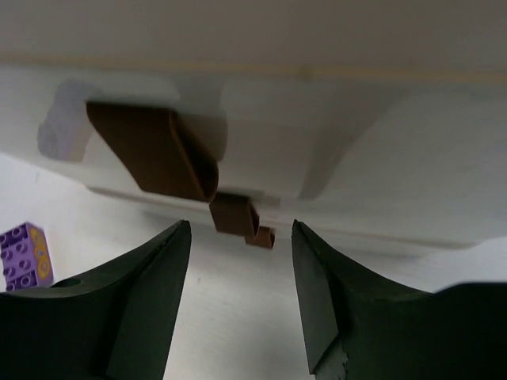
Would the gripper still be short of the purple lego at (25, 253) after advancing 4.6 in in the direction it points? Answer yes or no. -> No
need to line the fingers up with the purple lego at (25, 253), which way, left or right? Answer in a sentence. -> To grasp the purple lego at (25, 253), the jaws have to slide left.
